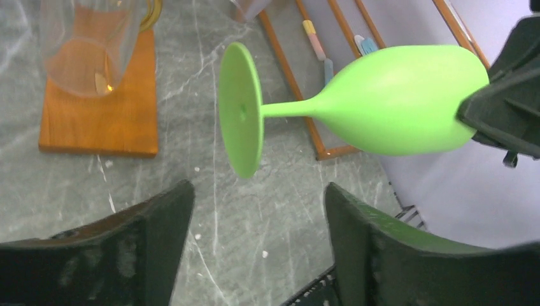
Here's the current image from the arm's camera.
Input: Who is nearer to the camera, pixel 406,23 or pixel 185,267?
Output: That's pixel 185,267.
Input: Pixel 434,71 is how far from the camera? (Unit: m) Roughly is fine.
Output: Looks like 0.17 m.
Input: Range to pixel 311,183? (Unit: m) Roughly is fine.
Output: 0.52 m or so.
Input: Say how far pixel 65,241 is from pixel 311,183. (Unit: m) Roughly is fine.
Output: approx 0.47 m
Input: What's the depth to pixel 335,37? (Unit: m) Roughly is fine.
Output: Depth: 0.71 m.
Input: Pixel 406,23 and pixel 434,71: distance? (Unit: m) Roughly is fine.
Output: Somewhere around 0.58 m.
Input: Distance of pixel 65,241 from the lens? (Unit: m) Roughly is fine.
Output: I'd estimate 0.07 m.
